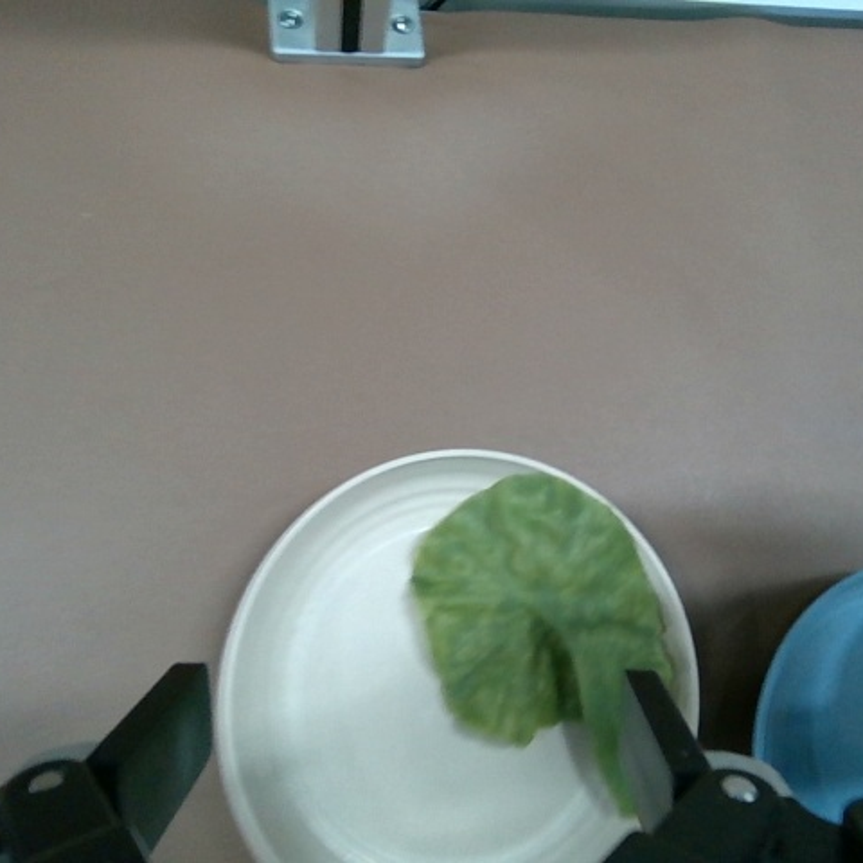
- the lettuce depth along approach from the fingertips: 14cm
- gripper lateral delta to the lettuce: 5cm right
